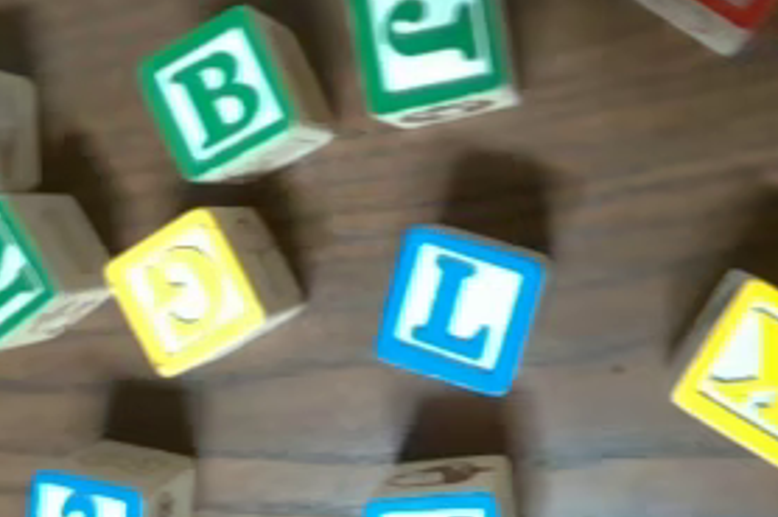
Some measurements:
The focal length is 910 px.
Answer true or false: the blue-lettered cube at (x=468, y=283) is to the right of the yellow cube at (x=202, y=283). True.
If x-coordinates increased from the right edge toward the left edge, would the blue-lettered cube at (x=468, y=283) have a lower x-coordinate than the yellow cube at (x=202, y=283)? Yes.
